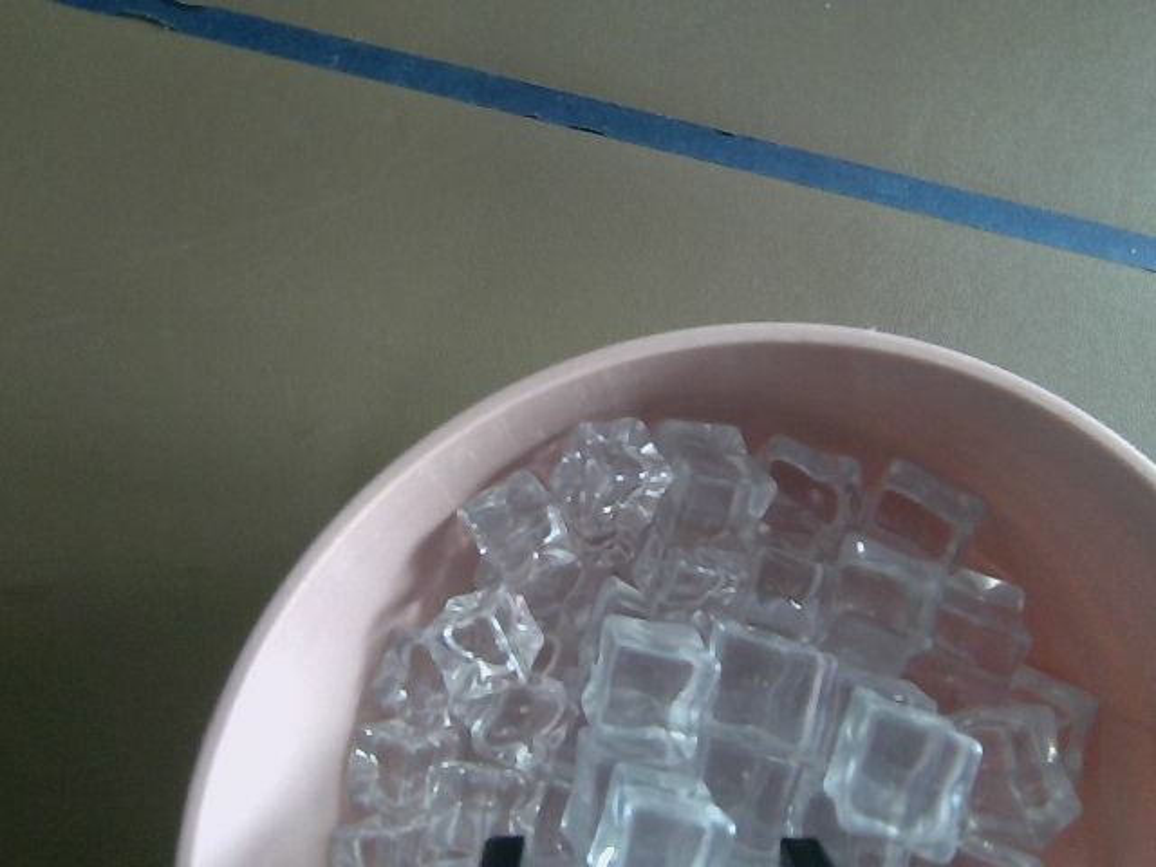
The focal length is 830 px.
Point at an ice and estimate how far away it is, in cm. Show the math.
Pixel: (900, 772)
Opposite edges: (832, 751), (967, 798)
Apparent span = √((967 − 832)² + (798 − 751)²) = 143 px
True span ≈ 2.8 cm
Distance from the camera = focal length × true span ÷ apparent span = 830 × 2.8 ÷ 143 = 16.3 cm
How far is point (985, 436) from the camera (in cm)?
16.2
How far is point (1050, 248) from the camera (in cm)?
24.4
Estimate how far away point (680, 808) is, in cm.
17.5
